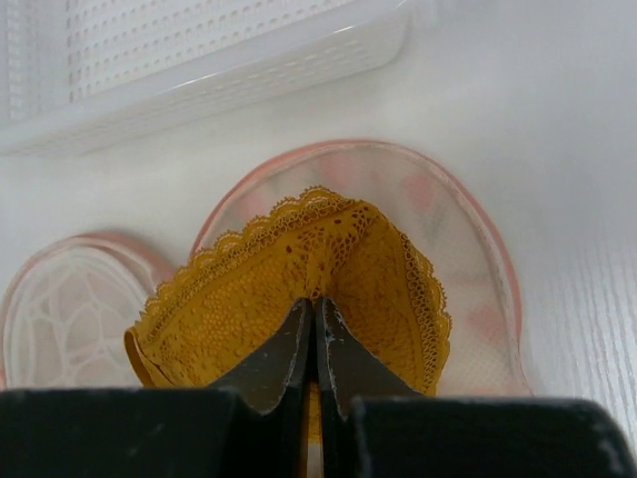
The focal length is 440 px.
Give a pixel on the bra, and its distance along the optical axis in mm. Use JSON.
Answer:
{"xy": [237, 300], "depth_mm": 160}

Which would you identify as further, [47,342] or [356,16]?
[47,342]

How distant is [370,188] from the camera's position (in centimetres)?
26.2

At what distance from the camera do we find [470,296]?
0.235 metres

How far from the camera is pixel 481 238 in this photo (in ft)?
0.773

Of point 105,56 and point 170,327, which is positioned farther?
point 105,56

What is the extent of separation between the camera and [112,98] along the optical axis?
0.202 m

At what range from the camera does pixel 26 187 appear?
14.50 inches

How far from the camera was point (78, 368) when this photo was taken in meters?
0.324

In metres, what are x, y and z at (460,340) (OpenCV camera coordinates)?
(0.078, 0.056, 0.235)

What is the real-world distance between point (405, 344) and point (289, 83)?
6.93 inches

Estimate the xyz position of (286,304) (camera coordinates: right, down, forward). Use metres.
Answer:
(-0.011, 0.023, 0.156)

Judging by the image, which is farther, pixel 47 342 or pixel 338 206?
pixel 47 342

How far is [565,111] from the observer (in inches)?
9.01

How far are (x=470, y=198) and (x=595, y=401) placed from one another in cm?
12.0

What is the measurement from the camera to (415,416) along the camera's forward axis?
0.107 feet

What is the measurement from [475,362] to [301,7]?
0.246m

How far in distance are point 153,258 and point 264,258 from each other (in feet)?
0.564
